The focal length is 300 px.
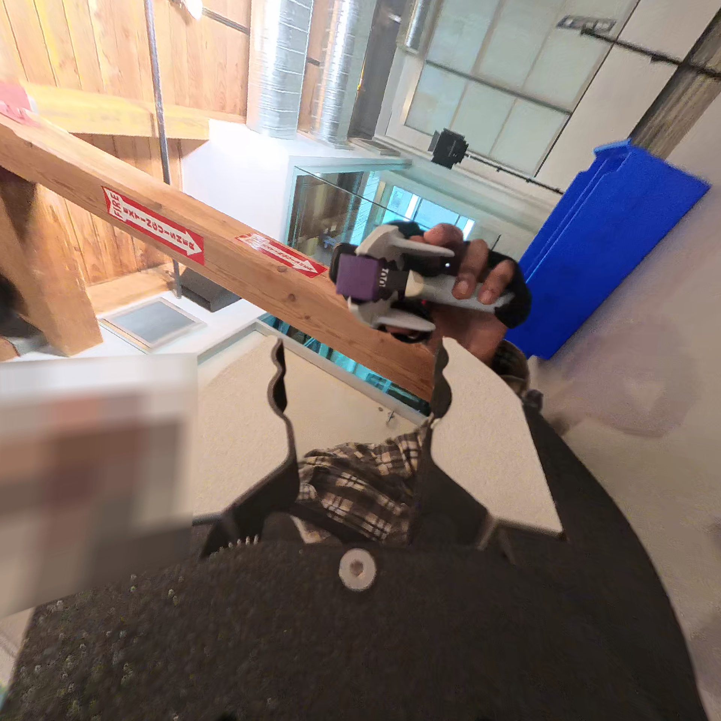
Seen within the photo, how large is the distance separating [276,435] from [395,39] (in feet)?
16.896

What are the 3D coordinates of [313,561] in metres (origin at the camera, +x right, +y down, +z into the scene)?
(-0.008, 0.033, 0.050)

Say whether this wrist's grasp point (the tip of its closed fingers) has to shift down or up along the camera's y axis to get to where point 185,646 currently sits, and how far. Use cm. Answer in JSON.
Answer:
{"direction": "down", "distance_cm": 4.8}

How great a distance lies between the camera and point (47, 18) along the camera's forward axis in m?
1.548

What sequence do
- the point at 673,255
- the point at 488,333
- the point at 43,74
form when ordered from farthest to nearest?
the point at 43,74, the point at 673,255, the point at 488,333

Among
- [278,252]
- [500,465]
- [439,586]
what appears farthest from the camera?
[278,252]

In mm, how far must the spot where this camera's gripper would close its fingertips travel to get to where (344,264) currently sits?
70

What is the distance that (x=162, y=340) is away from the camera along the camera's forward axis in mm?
2340

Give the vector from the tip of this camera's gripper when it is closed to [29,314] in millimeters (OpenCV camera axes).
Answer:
(-2066, -276, 1747)

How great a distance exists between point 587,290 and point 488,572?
48.8 cm

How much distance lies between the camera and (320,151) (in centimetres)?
262.1

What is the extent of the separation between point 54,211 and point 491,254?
2242mm

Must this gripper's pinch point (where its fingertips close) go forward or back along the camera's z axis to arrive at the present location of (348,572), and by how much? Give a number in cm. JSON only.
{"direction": "back", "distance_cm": 9.3}

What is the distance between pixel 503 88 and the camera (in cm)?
379.3

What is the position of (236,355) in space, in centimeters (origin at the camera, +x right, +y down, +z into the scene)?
(-104.5, -4.3, 253.8)

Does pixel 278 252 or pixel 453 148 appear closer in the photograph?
pixel 278 252

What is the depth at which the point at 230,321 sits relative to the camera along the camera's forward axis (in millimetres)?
2699

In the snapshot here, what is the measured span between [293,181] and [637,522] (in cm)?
264.5

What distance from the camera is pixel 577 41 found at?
3369 mm

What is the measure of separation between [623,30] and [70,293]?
559.8 cm

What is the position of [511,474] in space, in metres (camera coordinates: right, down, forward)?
(0.035, 0.026, 0.069)

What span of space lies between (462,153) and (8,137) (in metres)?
3.223

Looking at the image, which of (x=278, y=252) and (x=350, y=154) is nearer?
(x=278, y=252)

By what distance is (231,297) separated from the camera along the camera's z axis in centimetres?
276.5

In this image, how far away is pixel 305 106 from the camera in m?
3.241

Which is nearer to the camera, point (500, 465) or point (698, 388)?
point (500, 465)

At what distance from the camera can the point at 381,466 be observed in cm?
44.7
